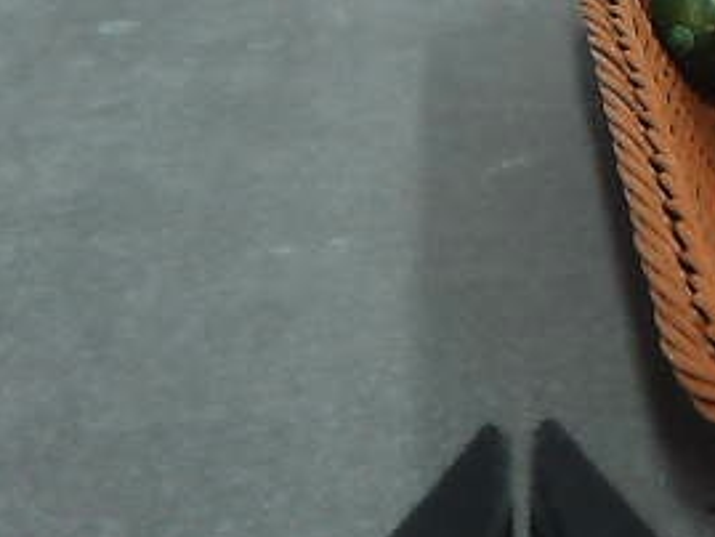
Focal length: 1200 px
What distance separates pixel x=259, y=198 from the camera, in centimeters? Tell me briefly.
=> Pixel x=259, y=198 appears at a camera distance of 40.6 cm.
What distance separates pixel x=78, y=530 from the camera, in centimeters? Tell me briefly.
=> Pixel x=78, y=530 appears at a camera distance of 29.7 cm.
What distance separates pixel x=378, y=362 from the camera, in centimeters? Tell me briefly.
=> Pixel x=378, y=362 appears at a camera distance of 32.9 cm.
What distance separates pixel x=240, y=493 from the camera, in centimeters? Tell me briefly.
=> Pixel x=240, y=493 appears at a camera distance of 29.8 cm.
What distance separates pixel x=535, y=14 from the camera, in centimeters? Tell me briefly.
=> Pixel x=535, y=14 appears at a camera distance of 50.0 cm.
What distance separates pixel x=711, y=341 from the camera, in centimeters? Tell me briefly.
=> Pixel x=711, y=341 appears at a camera distance of 22.5 cm.
